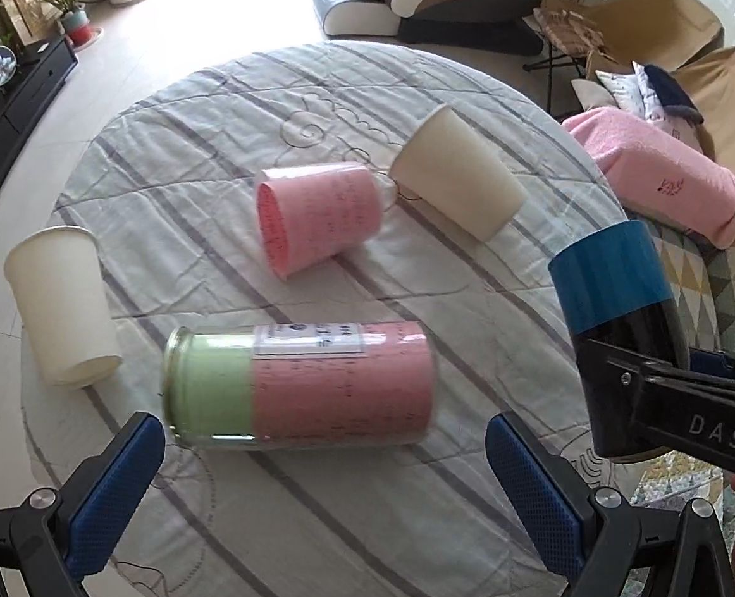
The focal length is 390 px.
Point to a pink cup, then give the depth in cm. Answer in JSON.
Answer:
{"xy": [315, 216], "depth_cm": 21.9}

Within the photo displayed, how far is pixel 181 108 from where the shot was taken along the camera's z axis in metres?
0.30

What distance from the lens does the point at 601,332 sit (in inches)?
6.17

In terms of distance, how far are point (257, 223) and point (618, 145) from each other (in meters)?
0.76

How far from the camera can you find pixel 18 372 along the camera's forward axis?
0.80 m

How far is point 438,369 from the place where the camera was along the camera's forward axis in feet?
0.81

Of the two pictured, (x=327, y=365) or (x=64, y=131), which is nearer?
(x=327, y=365)

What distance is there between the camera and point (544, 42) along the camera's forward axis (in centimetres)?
163.0

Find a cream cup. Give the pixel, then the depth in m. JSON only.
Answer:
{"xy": [458, 181], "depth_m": 0.250}

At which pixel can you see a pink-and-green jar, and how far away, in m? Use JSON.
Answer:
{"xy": [300, 387], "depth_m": 0.171}

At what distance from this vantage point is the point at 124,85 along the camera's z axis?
124.2cm

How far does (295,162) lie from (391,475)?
0.778 feet

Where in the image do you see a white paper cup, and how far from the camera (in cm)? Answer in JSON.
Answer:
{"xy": [62, 305], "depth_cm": 17.3}

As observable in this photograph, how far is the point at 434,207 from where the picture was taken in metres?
0.28

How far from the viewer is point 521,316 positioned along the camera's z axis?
0.27m

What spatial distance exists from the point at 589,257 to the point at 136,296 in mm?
274

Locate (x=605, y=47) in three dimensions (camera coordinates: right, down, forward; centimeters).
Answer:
(108.0, -107.8, 120.0)

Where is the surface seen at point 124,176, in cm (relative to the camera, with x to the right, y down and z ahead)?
(-19.9, -10.4, 26.8)

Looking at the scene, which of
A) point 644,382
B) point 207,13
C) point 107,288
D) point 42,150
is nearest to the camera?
point 644,382

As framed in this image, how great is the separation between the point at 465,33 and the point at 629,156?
1.26 metres

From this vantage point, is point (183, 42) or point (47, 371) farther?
point (183, 42)
